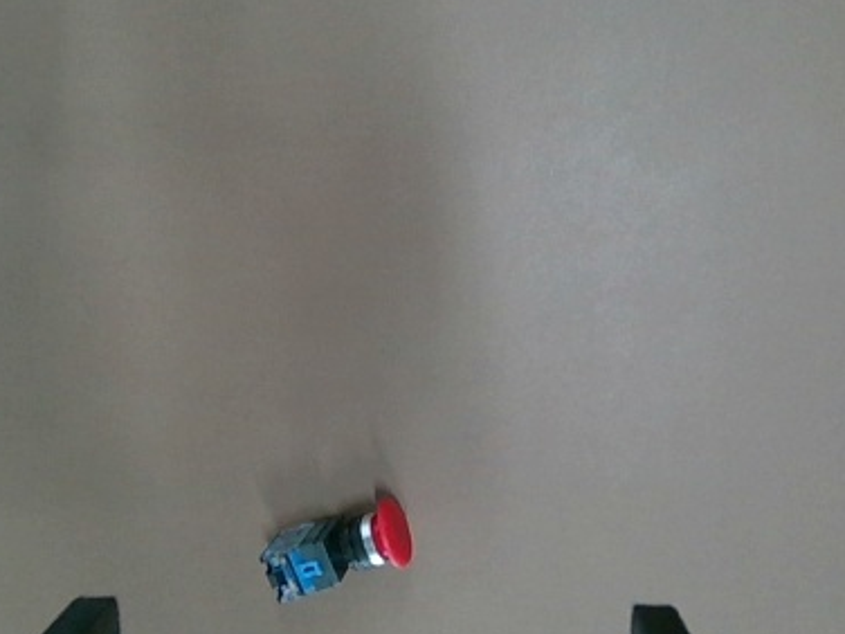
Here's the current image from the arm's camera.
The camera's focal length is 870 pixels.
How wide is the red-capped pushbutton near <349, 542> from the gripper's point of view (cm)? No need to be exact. 3 cm
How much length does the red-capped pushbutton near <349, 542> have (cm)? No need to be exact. 8 cm
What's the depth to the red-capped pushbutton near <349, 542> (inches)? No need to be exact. 19 in
